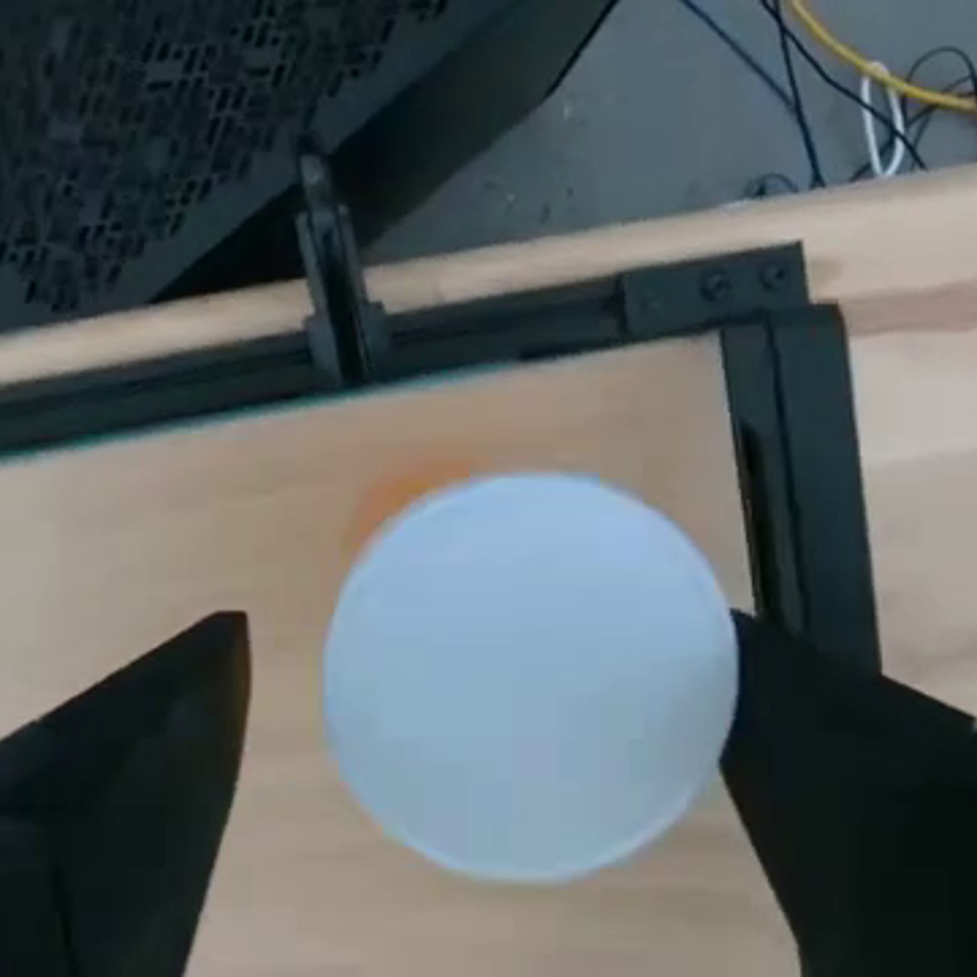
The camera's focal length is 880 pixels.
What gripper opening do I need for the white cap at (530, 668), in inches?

approximately 1.7 in

